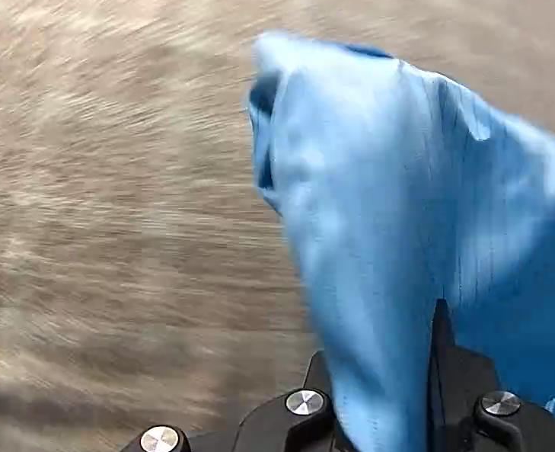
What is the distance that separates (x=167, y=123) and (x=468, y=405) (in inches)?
6.07

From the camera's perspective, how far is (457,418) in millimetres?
77

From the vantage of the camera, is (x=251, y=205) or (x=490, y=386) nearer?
(x=490, y=386)

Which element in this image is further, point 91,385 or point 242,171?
point 242,171

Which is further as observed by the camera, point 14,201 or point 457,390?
point 14,201

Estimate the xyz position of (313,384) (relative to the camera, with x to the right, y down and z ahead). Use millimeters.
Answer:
(6, 32, 92)

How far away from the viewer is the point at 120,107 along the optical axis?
0.18m

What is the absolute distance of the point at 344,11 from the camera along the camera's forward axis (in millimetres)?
237

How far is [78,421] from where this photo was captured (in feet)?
0.47

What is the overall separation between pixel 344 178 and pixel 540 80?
27.3 centimetres

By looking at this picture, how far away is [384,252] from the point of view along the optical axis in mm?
92

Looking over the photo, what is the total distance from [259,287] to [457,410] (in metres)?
0.11

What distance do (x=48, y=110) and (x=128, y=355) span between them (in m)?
0.10

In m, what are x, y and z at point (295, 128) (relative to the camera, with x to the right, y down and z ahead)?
(0.004, -0.022, 0.105)

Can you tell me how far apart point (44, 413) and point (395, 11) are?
26.6 centimetres

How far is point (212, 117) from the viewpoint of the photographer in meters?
0.20

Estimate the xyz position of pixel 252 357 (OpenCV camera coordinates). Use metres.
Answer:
(-0.011, 0.048, 0.171)

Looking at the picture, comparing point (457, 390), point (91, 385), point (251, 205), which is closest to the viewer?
point (457, 390)

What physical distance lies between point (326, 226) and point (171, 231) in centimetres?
9.5

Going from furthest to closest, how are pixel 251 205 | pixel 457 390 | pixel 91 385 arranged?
pixel 251 205, pixel 91 385, pixel 457 390

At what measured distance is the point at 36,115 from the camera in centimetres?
16.9

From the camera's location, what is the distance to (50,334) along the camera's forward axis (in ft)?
0.49

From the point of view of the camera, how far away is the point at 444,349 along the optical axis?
96 mm
